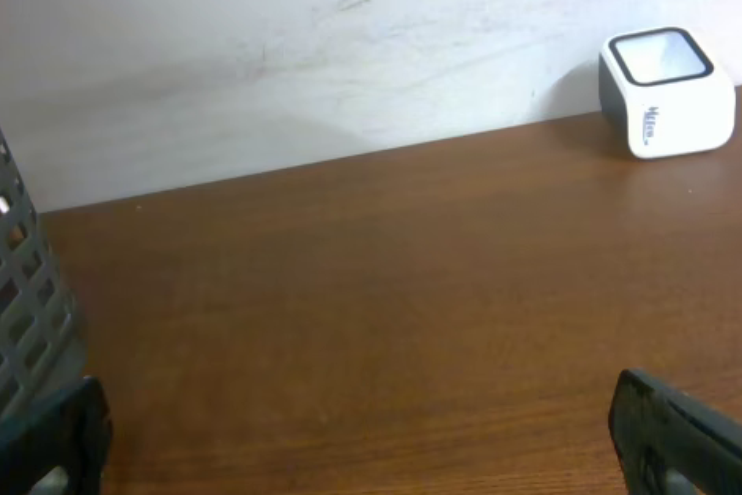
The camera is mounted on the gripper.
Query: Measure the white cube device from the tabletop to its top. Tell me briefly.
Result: As it sits, the white cube device is 0.087 meters tall.
